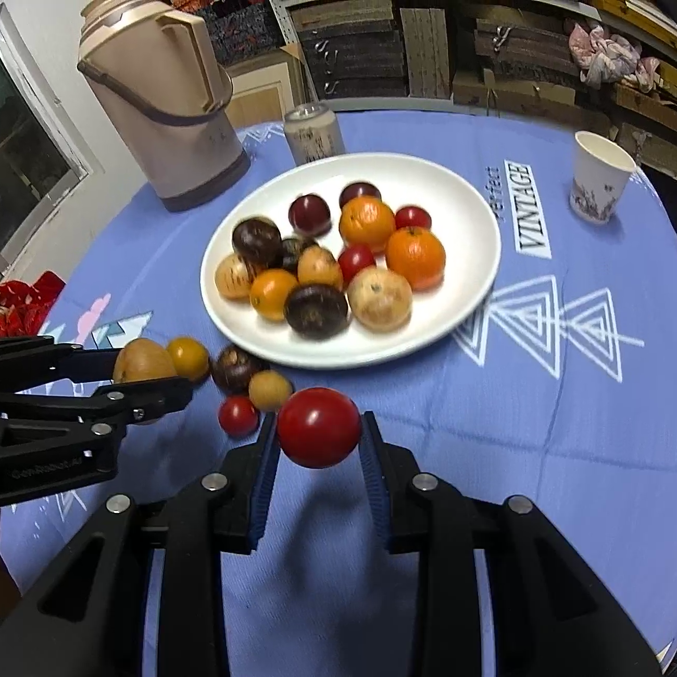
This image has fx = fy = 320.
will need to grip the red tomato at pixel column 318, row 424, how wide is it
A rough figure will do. 1 inch
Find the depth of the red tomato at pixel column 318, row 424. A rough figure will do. 4 inches
